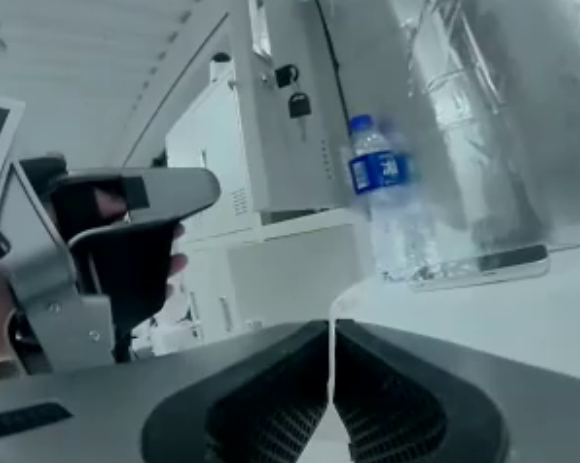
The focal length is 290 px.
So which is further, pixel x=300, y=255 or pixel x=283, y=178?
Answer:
Pixel x=300, y=255 is farther.
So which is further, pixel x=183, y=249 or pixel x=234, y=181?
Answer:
Pixel x=183, y=249 sits farther back.
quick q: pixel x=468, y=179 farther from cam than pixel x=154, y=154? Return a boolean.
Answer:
False
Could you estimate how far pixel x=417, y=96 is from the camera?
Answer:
Estimated at 34.2 centimeters.
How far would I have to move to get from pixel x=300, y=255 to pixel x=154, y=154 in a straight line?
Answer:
Somewhere around 356.4 centimeters.
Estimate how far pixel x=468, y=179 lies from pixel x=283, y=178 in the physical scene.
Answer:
It comes to 22.8 centimeters.
